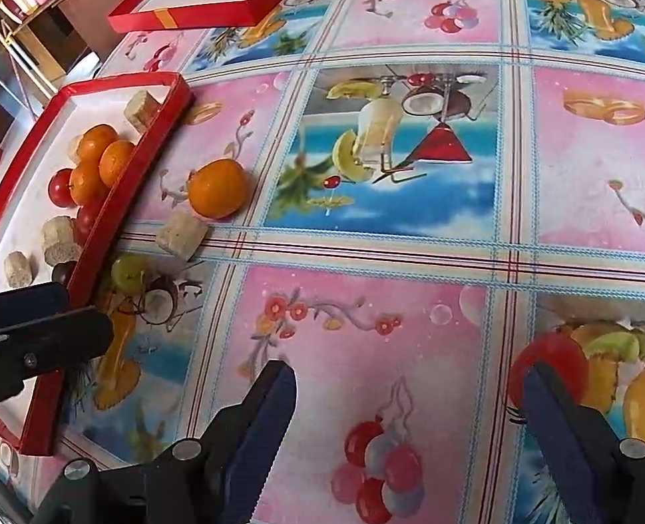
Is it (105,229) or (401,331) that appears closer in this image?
(401,331)

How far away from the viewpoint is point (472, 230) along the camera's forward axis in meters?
0.186

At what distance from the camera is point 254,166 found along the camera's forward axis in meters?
0.251

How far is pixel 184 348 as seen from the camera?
0.702ft

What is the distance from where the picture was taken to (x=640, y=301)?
5.65 inches

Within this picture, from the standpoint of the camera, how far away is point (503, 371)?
156 millimetres

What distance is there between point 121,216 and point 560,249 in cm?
27.1

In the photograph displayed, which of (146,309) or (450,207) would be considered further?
(146,309)

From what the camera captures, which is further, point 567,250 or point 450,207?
point 450,207

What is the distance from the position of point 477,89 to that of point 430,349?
0.519 feet

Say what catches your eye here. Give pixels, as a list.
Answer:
- red tomato (556, 361)

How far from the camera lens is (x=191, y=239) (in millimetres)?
224

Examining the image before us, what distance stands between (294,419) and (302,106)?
191mm

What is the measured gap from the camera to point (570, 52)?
8.32 inches

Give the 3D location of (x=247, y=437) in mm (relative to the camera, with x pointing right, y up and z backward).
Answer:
(-18, -39, -86)

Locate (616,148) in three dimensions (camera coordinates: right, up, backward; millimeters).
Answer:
(157, 64, -176)

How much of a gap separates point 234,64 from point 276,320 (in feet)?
0.750

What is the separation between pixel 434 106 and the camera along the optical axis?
225mm
